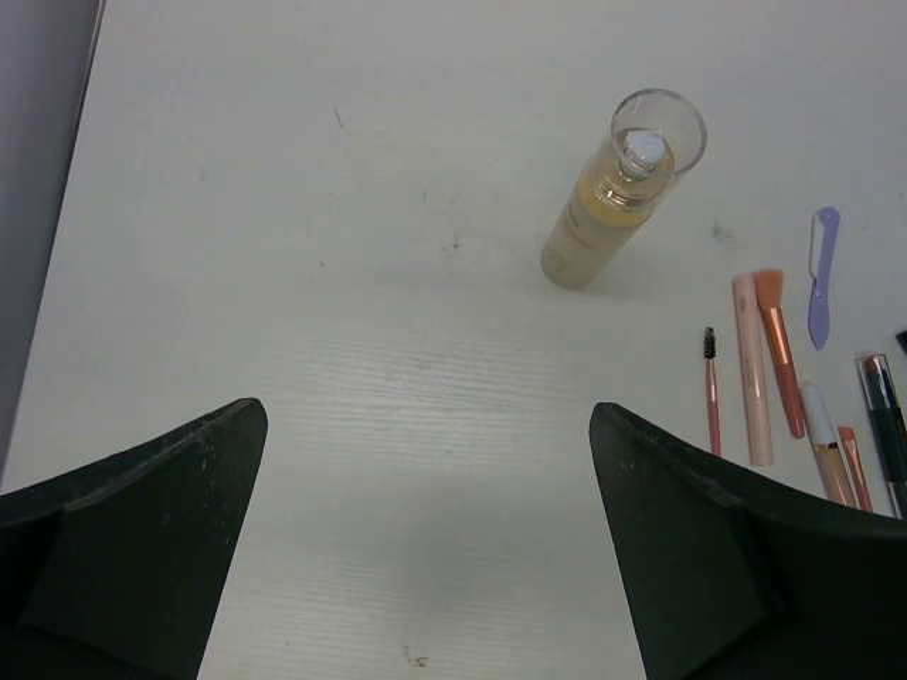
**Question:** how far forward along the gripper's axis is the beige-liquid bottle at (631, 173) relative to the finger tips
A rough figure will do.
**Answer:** 13 centimeters.

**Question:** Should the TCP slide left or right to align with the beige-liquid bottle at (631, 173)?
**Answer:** Right.

